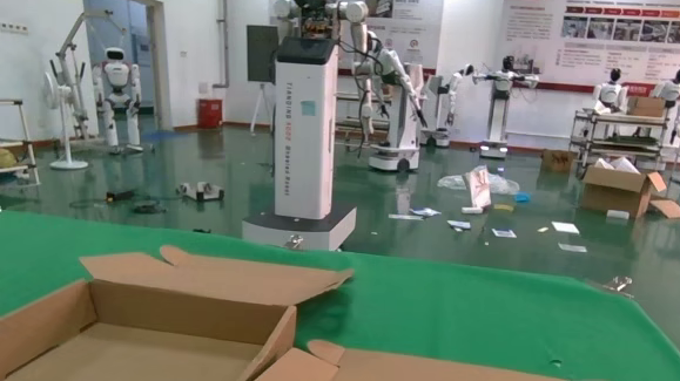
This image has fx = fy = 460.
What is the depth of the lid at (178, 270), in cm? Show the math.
Real size ≈ 30.7 cm
Edges: (84, 258), (329, 290)
Size in pixels = √((329 − 84)² + (290 − 258)²) = 247 px
Depth = focal length × real size / size in pixels = 460 × 30.7 / 247 = 57.2 cm
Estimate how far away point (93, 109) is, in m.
5.266
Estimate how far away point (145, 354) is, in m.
0.474
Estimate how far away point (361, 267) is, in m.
0.743
